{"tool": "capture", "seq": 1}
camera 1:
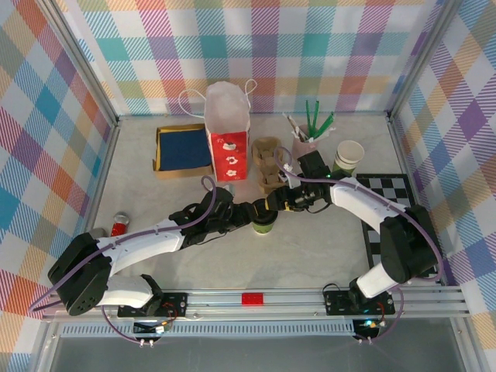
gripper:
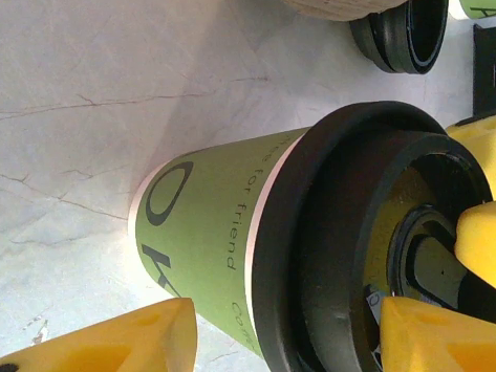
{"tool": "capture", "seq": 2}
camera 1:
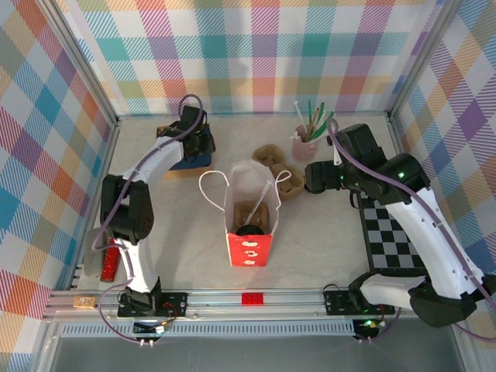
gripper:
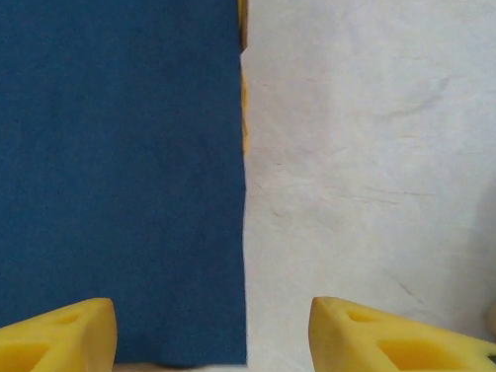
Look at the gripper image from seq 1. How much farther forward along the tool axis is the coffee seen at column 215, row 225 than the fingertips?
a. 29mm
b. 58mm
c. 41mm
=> a
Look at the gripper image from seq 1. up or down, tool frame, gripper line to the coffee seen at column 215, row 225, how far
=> up: 6mm
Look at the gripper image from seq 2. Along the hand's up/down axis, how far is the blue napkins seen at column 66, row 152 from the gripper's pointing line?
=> up: 2mm
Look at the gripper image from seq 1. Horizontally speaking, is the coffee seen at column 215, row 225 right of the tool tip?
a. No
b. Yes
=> a
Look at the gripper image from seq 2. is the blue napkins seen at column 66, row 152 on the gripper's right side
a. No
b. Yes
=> a
